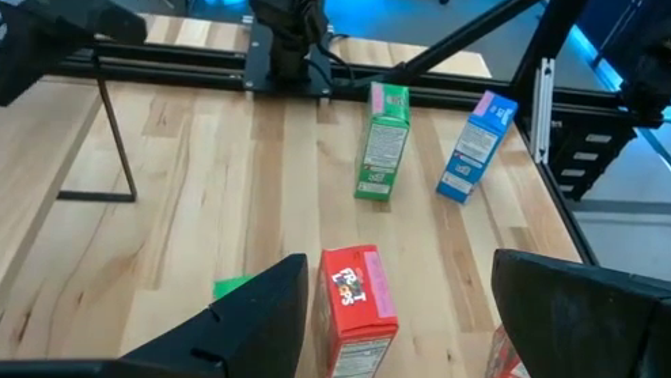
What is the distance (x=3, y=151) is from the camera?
0.321m

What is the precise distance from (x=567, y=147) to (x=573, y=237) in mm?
287

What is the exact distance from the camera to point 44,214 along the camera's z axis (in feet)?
0.984

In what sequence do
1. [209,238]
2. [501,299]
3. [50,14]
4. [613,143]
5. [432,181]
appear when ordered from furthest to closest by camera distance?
[613,143]
[432,181]
[209,238]
[50,14]
[501,299]

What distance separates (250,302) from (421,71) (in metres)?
0.632

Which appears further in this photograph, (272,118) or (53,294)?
(272,118)

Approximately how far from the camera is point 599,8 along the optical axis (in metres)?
3.117

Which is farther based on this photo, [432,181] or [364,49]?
[364,49]

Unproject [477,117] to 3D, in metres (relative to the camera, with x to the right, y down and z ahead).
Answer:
(0.160, -0.080, 0.487)

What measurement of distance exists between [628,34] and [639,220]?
1.543 meters

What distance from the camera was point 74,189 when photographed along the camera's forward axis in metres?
0.492

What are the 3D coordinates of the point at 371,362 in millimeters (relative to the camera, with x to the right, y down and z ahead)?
(28, 136, 340)

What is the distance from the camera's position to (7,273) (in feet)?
0.861

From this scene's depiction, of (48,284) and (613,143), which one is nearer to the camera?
(48,284)

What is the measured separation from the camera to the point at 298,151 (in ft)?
1.939

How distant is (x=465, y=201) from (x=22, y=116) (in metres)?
0.468

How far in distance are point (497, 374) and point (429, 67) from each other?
44.4cm

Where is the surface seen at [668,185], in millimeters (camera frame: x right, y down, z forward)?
(1883, -20, 2364)

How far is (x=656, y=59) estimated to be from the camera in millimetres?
686

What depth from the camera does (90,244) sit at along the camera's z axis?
0.451 metres

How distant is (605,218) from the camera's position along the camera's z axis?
82.48 inches

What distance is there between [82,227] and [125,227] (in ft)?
0.135

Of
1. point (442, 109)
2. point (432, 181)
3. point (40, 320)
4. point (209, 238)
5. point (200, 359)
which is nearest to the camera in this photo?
point (200, 359)
